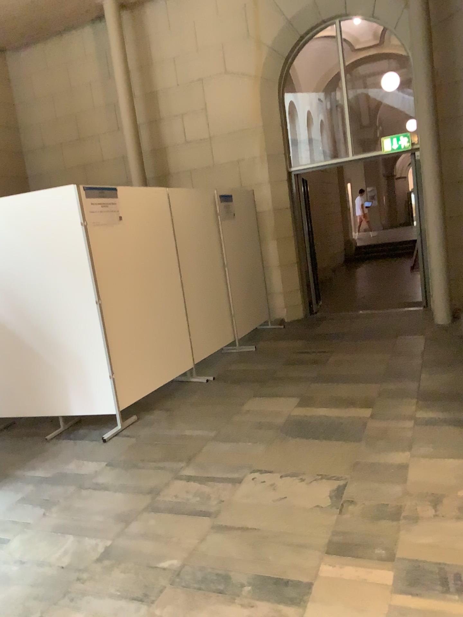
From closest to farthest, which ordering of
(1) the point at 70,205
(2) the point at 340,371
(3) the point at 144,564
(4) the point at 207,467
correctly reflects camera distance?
(3) the point at 144,564 < (4) the point at 207,467 < (1) the point at 70,205 < (2) the point at 340,371

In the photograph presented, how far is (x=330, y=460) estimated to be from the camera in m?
3.09

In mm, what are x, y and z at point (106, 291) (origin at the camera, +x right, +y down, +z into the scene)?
(-1006, -120, 4066)

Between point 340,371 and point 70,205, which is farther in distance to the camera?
point 340,371

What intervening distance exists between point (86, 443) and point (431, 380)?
9.11 feet

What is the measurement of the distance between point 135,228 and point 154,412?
5.22ft

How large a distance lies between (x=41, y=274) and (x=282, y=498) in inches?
101

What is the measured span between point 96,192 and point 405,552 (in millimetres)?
3271

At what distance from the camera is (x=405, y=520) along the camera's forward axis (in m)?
2.40

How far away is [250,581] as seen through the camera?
2.12 meters

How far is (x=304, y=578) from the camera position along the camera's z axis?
82.8 inches

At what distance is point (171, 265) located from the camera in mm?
4871

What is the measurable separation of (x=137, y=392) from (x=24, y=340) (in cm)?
103

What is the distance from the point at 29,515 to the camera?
2934 mm

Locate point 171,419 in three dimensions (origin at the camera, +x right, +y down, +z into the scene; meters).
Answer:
(-0.50, 0.92, 4.15)

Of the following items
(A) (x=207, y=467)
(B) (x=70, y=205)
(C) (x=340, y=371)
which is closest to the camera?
(A) (x=207, y=467)

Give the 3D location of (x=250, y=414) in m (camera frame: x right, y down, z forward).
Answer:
(0.14, 0.85, 4.01)

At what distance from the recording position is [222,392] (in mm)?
4609

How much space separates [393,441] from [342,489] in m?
0.66

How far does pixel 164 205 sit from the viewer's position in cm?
479

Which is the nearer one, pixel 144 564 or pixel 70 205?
pixel 144 564

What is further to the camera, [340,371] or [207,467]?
[340,371]

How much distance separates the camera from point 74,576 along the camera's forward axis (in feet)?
7.62
